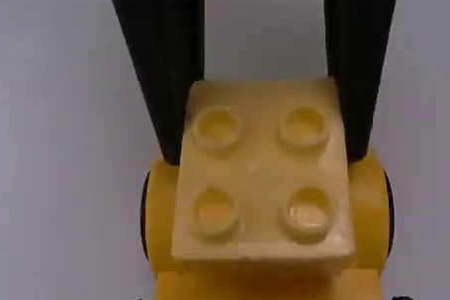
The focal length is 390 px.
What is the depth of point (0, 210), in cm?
12.0
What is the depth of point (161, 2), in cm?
6.8
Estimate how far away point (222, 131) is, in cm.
8.0
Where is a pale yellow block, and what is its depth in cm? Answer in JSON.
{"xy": [238, 218], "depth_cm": 7.0}
